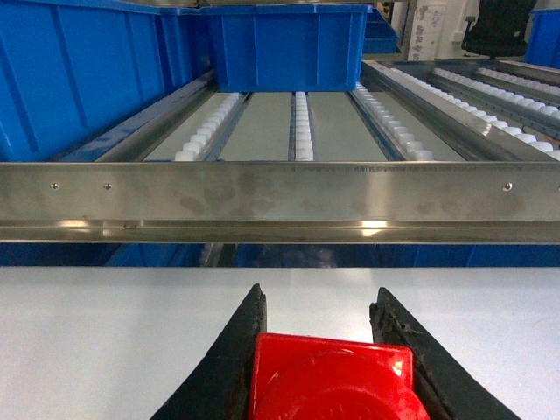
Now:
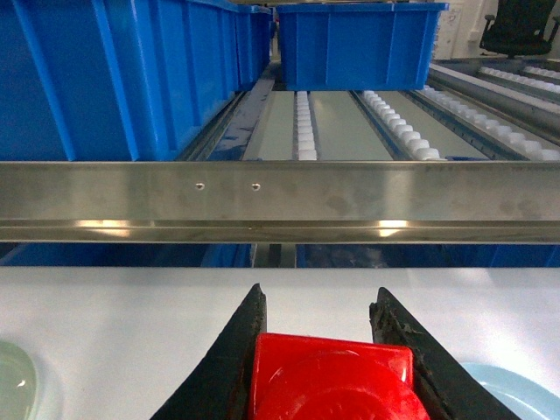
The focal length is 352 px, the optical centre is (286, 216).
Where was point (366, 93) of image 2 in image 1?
[296, 94]
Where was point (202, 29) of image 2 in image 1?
[92, 32]
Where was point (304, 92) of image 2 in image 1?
[236, 93]
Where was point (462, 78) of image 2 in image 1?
[395, 79]
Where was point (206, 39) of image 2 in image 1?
[101, 43]
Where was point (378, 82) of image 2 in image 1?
[309, 83]
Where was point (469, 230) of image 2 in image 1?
[323, 229]
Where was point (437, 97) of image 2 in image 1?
[364, 98]
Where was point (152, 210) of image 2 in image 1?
[12, 209]
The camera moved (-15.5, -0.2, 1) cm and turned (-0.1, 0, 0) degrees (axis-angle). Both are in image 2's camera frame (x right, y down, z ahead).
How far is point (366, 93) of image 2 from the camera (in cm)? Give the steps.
Same point in image 1: (296, 94)
Lens distortion: small
Without the rotation = (296, 94) rotated by (0.1, 0, 0) degrees = (296, 93)
Disparity in x = 296 - 366 = -70 px
Pixels from centre = 296 - 286 = 10 px
Depth = (focal length × move right - pixels from centre × move ahead) / disparity = (352 × (-15.5) - 10 × 1) / (-70) = (-5456 - 10) / (-70) = -5466 / (-70) = 78.1 cm
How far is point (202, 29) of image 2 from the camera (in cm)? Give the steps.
Same point in image 1: (92, 32)
Lens distortion: small
Without the rotation = (92, 32) rotated by (0.1, 0, 0) degrees = (92, 31)
Disparity in x = 92 - 202 = -110 px
Pixels from centre = 92 - 286 = -194 px
Depth = (focal length × move right - pixels from centre × move ahead) / disparity = (352 × (-15.5) - (-194) × 1) / (-110) = (-5456 - (-194)) / (-110) = -5262 / (-110) = 47.8 cm
